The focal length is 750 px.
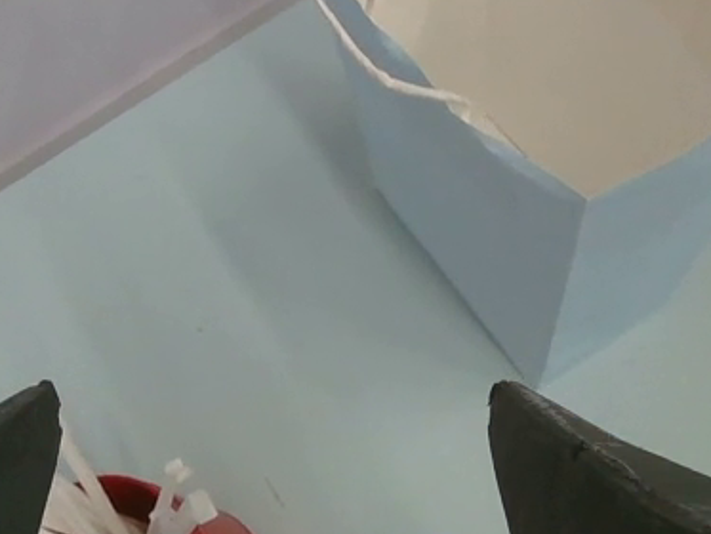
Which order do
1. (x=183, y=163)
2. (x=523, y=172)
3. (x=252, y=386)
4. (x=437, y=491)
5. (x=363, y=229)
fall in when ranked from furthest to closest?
(x=183, y=163) → (x=363, y=229) → (x=252, y=386) → (x=437, y=491) → (x=523, y=172)

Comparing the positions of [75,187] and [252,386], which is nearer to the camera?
[252,386]

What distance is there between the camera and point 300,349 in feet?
1.86

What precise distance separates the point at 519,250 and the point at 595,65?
135 millimetres

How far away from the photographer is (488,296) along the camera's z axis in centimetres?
48.5

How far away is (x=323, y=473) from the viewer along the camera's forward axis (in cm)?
52.4

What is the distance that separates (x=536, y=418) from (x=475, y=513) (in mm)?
402

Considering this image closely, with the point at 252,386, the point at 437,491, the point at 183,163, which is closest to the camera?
the point at 437,491

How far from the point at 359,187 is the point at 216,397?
0.21m

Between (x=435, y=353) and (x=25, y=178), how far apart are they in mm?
413

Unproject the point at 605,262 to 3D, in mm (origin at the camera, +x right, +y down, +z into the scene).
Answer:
(115, -2, 361)

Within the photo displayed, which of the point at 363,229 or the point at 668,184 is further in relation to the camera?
the point at 363,229

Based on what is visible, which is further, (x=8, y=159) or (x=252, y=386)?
(x=8, y=159)

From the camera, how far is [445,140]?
36.0 cm

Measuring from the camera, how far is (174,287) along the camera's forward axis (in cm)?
60.4

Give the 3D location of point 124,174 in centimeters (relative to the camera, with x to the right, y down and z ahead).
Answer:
(-20.8, -8.3, 65.8)

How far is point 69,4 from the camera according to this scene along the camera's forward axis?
612mm

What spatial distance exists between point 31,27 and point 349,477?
446 millimetres

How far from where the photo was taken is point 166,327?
59.0 cm

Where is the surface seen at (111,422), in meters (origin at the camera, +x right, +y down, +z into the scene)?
(-0.191, 0.122, 0.561)

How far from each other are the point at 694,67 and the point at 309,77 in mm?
369

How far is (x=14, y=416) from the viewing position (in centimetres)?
12.0

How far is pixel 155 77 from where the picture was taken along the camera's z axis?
702 millimetres
